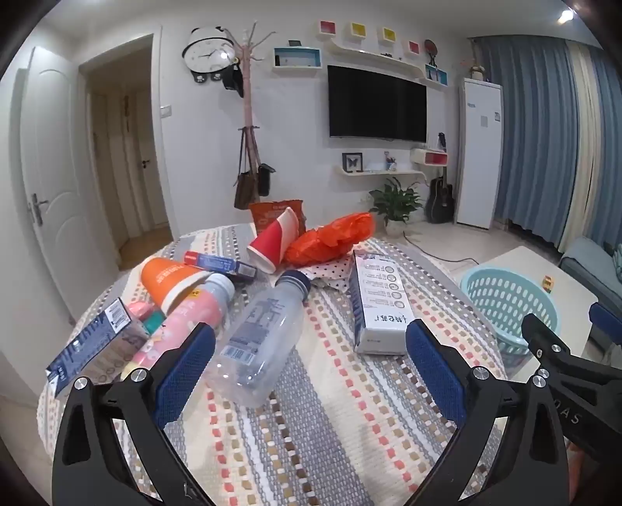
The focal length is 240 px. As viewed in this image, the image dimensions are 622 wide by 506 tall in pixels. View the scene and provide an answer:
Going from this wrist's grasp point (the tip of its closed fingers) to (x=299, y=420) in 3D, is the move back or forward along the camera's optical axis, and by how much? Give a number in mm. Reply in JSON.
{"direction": "forward", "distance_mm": 36}

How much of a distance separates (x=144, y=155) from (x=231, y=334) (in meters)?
3.453

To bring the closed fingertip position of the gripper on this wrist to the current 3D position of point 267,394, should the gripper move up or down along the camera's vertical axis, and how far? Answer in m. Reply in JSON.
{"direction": "down", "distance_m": 0.084}

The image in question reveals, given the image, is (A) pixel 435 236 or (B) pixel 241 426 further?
(A) pixel 435 236

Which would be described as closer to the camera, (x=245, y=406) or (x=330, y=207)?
(x=245, y=406)

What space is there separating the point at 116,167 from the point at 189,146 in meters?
1.823

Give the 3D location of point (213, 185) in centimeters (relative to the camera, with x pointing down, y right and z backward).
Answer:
(-55.3, -75.8, -167.7)

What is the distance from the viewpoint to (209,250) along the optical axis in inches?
16.48

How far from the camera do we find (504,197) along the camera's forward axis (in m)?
2.144

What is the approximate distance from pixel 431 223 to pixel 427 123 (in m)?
1.115

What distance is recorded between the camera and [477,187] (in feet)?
6.965

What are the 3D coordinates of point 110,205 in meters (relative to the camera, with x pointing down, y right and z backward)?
(-0.645, -2.476, -2.112)

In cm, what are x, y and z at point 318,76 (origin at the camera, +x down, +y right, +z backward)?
(-146.0, 5.1, -152.8)

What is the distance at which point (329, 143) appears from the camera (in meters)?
1.829

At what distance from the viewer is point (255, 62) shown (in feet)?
4.391

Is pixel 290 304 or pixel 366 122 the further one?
pixel 366 122

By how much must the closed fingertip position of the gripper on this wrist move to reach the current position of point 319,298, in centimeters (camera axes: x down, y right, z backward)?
(1.8, 1.0, -17.6)

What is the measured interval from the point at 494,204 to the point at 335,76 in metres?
2.146

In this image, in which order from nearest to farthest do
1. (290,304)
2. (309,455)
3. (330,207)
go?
(309,455), (290,304), (330,207)

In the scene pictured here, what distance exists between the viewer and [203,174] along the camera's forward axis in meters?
1.616

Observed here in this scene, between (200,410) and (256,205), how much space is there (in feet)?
0.883

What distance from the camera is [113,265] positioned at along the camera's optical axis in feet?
5.644

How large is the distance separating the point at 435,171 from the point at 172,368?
285.5cm

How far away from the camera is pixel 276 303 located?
0.782 ft

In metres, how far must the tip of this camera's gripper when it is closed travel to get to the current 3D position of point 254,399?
0.102

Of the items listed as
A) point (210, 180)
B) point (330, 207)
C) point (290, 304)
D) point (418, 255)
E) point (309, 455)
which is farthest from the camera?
point (330, 207)

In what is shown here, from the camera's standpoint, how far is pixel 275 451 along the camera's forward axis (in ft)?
0.464
